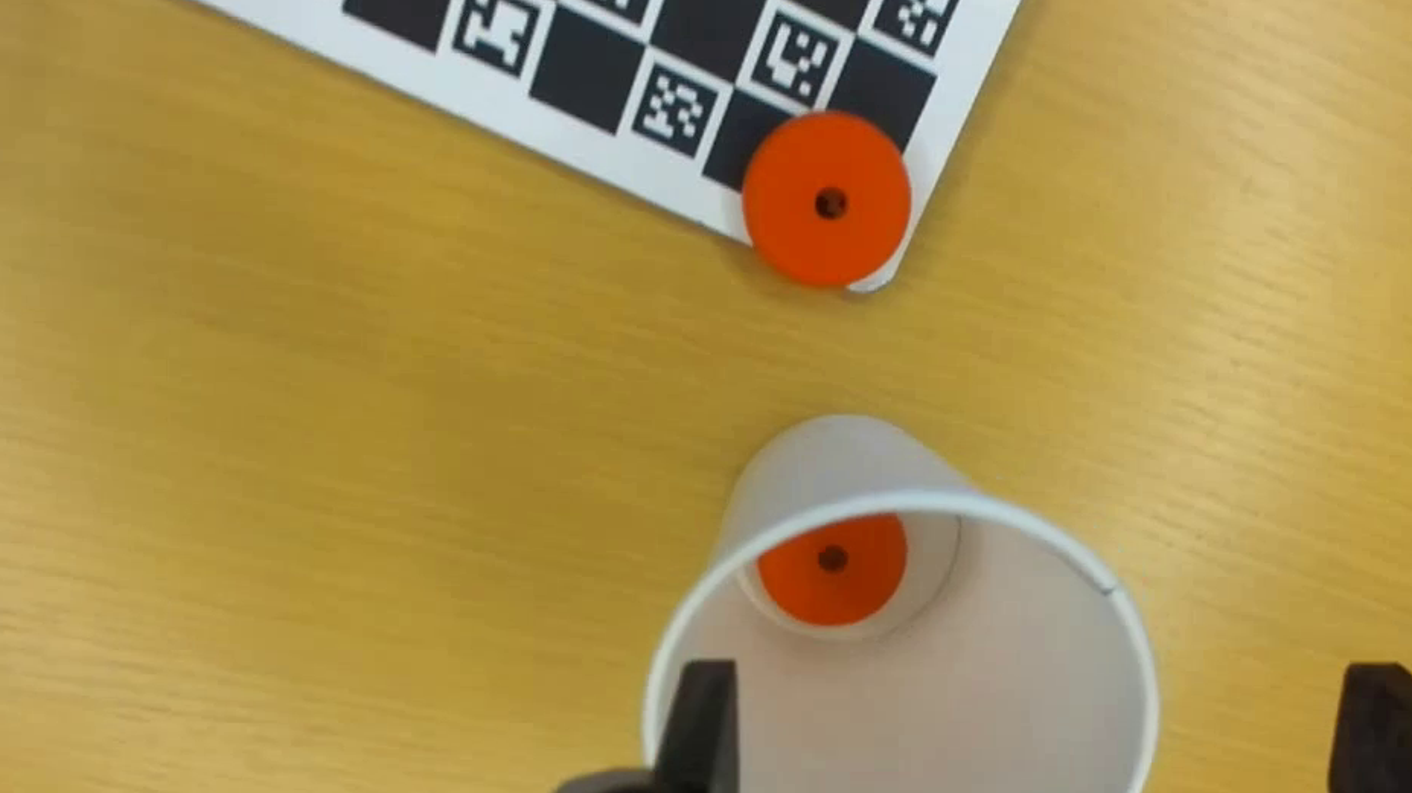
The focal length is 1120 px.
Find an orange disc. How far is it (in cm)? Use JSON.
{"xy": [829, 195], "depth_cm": 25.0}
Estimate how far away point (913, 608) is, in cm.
28.9
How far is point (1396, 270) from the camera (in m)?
0.281
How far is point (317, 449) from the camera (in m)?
0.273
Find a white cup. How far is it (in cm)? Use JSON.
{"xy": [943, 720], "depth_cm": 25.3}
